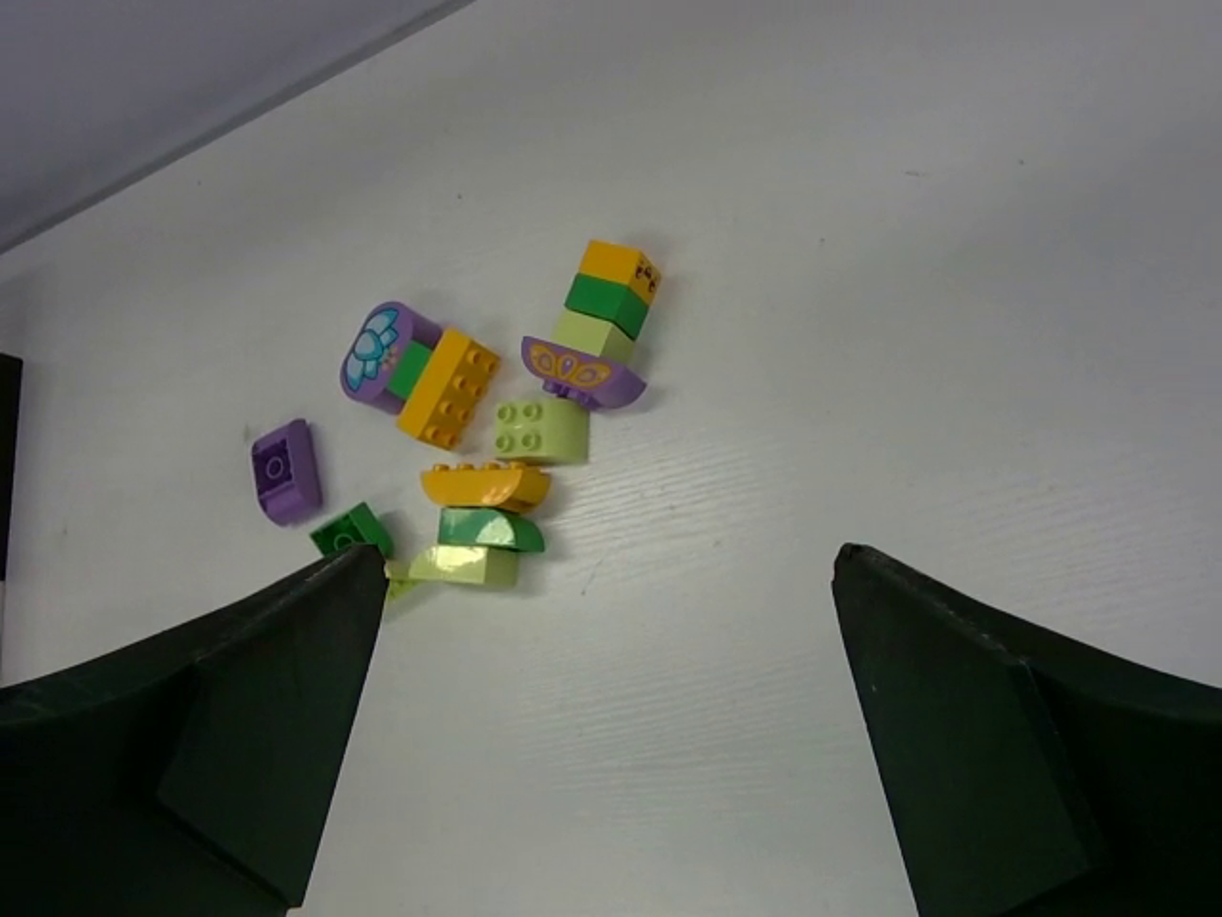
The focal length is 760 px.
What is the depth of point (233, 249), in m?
0.553
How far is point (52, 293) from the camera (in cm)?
63.6
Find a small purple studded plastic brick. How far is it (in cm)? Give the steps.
Location: (281, 457)
Endpoints: (277, 428), (294, 522)
Size in the image = √((294 − 277)² + (522 − 428)²) = 96 px
Physical size ≈ 5.9 cm
Depth = focal length × physical size ÷ size in the image = 760 × 5.9 ÷ 96 = 46.7 cm
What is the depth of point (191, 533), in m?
0.509
